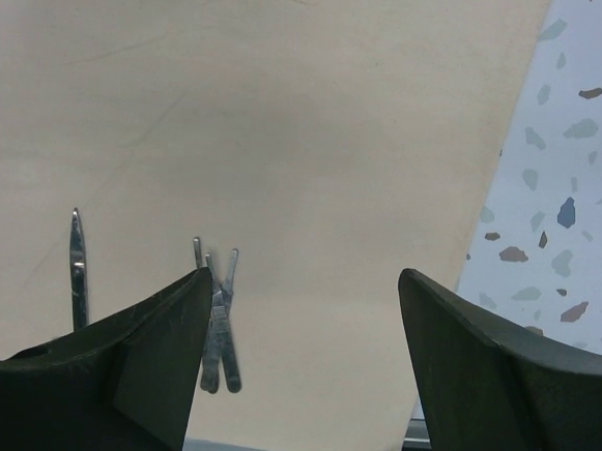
d(the point at column 535, row 330, the point at column 246, row 201) (centimetres) ... 23.6
estimated depth of the point at column 535, row 330 (centimetres) ... 30.1
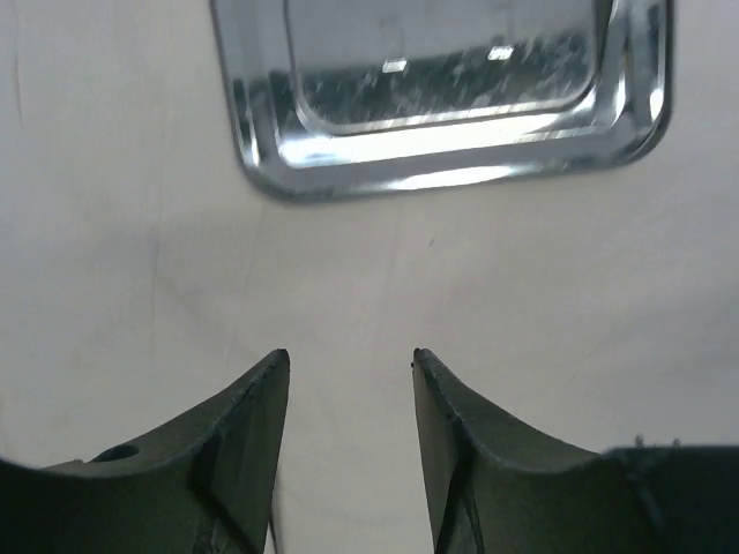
d(the point at column 409, row 301, the point at column 693, row 110) (centimetres) ... 19.9
estimated depth of the point at column 550, row 157 (centimetres) ... 26.0
